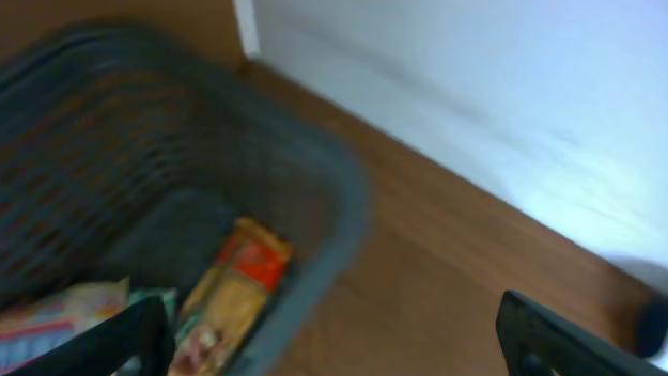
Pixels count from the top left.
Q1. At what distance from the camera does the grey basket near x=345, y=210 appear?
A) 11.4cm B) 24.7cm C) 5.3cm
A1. B) 24.7cm

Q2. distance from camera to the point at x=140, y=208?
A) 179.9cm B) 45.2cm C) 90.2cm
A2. B) 45.2cm

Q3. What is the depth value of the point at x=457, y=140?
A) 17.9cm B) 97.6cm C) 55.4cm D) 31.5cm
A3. C) 55.4cm

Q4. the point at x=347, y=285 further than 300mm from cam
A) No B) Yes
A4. B) Yes

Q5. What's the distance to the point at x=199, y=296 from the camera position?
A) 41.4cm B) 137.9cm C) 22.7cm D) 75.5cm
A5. A) 41.4cm

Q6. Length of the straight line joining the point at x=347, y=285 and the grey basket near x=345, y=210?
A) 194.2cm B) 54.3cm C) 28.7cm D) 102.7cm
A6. C) 28.7cm

